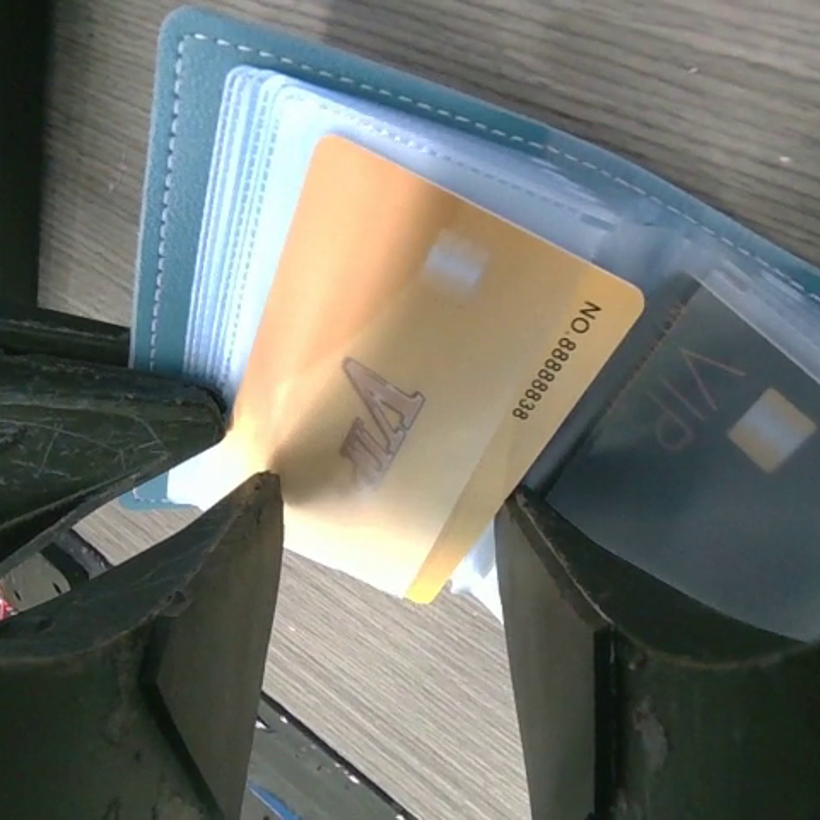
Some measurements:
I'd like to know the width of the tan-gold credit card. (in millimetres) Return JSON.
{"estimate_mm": 52}
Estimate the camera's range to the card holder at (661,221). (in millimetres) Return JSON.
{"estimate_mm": 109}
